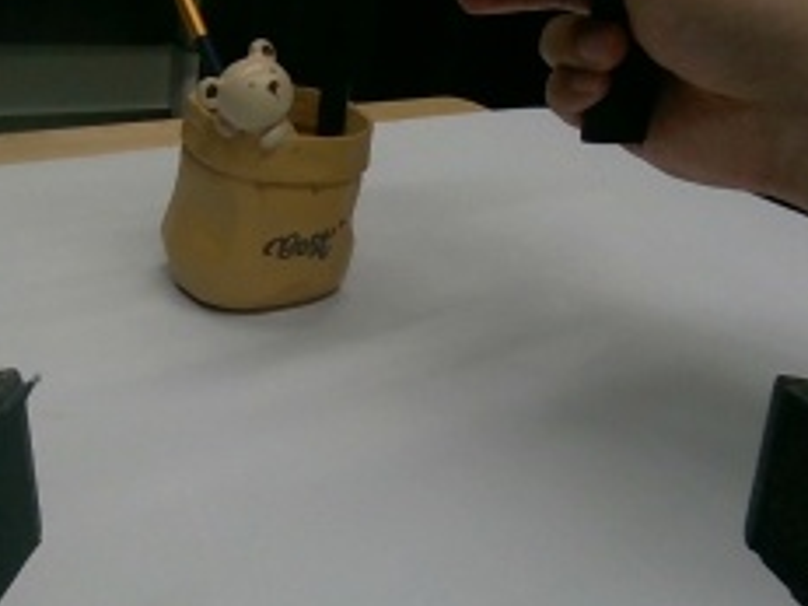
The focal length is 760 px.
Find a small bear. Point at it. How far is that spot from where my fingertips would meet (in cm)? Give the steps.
Where the fingertips would meet: pixel (384, 415), depth: about 11.4 cm
Small bear: pixel (250, 96), depth: about 26.5 cm
Forward = object depth - fingertip depth = 26.5 - 11.4 = 15.1 cm
Right of the fingertips: about -3.4 cm
Down from the fingertips: about -10.2 cm
Straight-line distance = sqrt(forward^2 + right^2 + down^2) = sqrt(15.1^2 + (-3.4)^2 + (-10.2)^2) = 18.5 cm
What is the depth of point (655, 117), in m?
0.27
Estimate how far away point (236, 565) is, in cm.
21.4
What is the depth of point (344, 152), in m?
0.30
